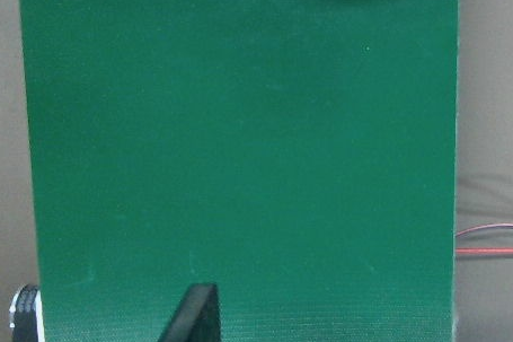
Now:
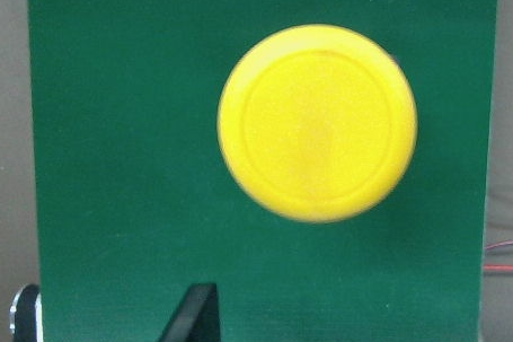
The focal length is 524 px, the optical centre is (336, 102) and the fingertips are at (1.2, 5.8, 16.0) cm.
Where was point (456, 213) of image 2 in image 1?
[425, 201]
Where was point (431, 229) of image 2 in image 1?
[404, 217]
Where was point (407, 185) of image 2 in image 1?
[381, 176]
